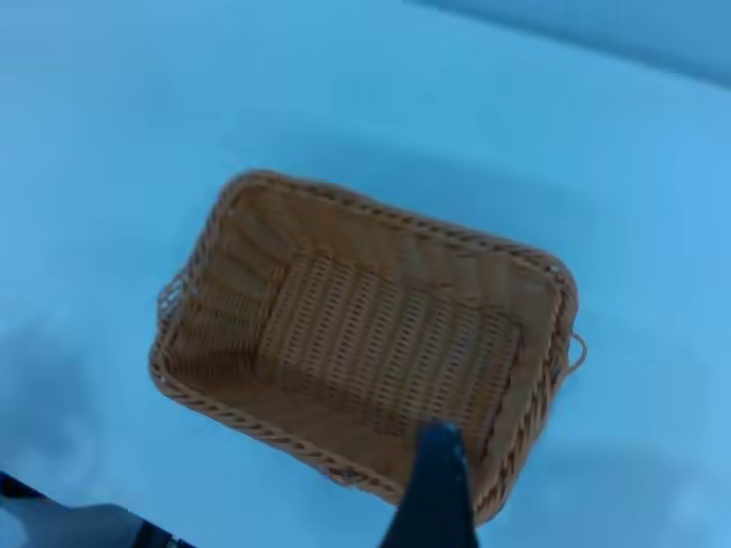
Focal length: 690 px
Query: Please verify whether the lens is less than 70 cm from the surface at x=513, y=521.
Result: Yep
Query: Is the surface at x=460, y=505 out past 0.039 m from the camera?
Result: Yep
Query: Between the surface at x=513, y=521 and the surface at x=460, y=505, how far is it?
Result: Roughly 46.2 cm
